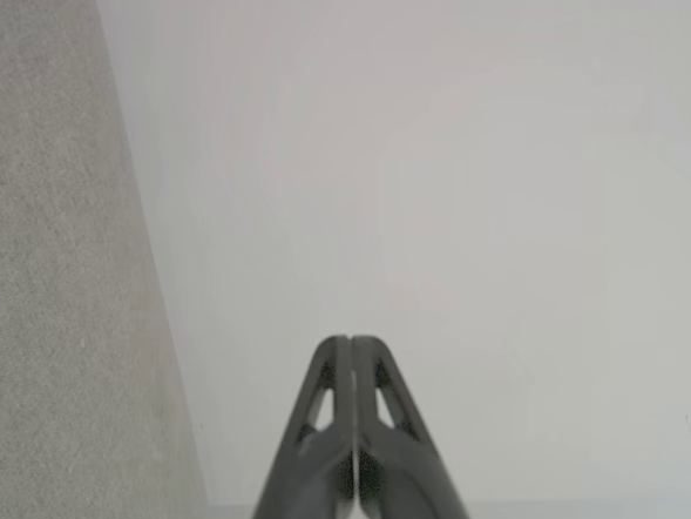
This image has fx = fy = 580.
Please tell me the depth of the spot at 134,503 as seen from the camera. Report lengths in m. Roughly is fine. 0.36
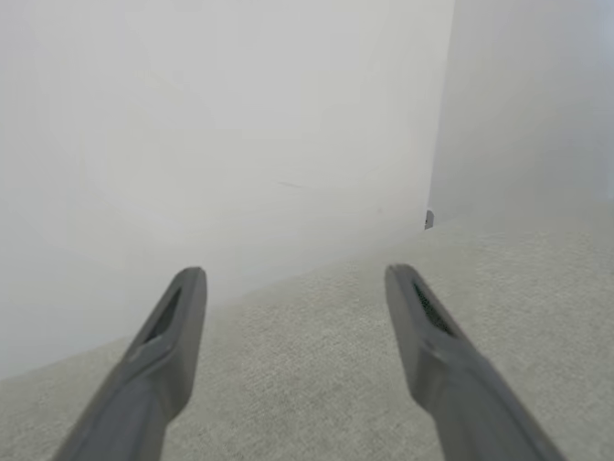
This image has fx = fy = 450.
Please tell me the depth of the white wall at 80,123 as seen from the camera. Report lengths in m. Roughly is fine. 0.35
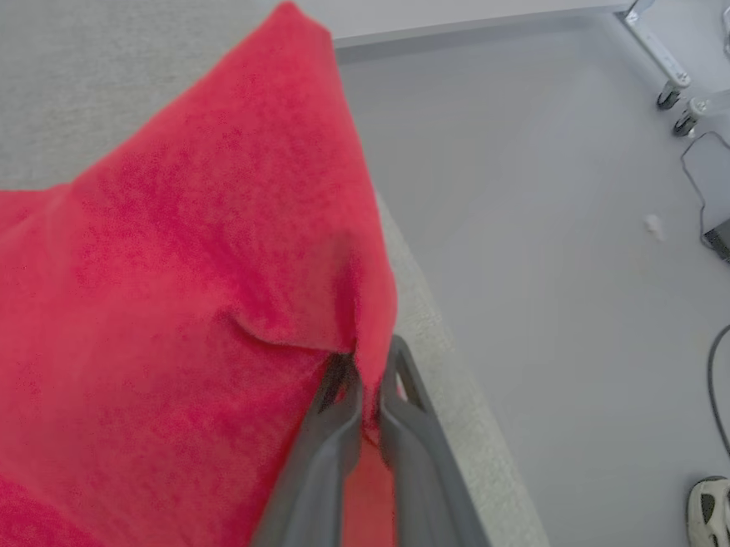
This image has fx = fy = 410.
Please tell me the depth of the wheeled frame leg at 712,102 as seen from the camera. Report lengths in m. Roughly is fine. 0.79
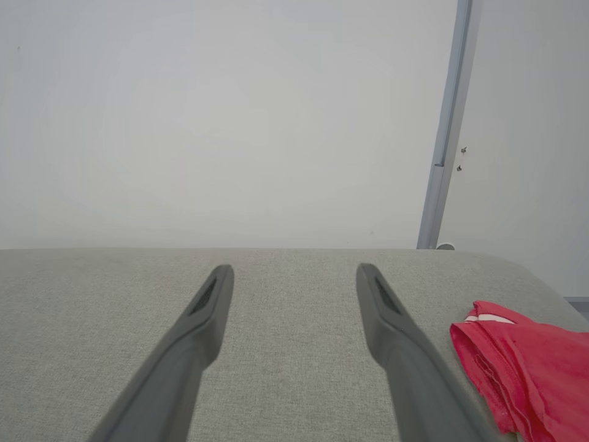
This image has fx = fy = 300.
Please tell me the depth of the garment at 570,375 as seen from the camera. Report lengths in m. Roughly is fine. 0.24
